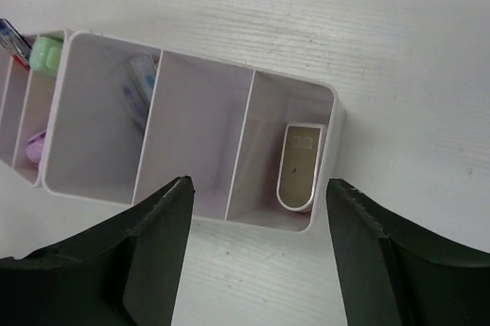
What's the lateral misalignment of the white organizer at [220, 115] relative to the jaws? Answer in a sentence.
I need to move sideways to line up with the white organizer at [220, 115], and the move is 3.1 cm to the left.
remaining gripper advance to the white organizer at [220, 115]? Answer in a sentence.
Counting only the direction the gripper points, the white organizer at [220, 115] is ahead of the jaw tips by 12.6 cm.
